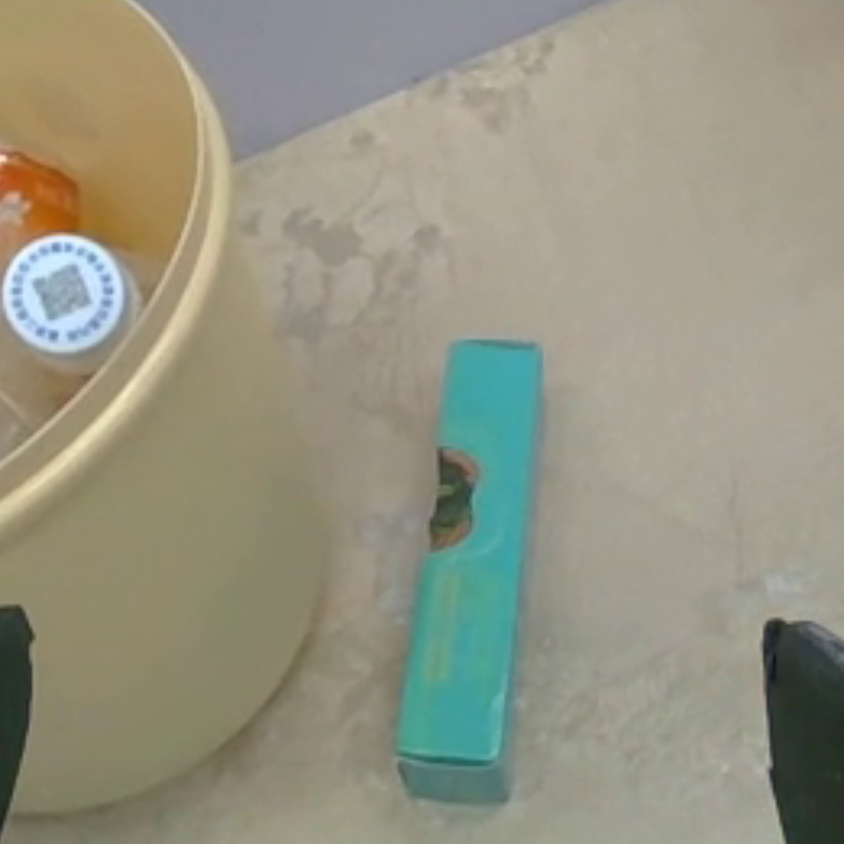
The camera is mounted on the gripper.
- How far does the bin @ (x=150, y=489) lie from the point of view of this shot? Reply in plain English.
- It's roughly 13.7 inches from the lens.
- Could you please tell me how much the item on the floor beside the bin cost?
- I'm sorry, but the photo doesn't show what it cost, so I can't tell.
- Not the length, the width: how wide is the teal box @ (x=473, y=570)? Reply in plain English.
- Something like 1.6 inches.
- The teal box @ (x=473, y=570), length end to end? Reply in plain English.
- Maybe 7.6 inches.
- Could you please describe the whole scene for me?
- A cream-coloured round container with some items inside stands on the left, on a worn beige floor. A narrow item lies on the floor next to it, and a plain greyish surface is visible at the top. Dark gripper tips show at the lower left and right edges.
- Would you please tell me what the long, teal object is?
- It is a narrow cardboard-style box with a dark and orange-brown picture on it.
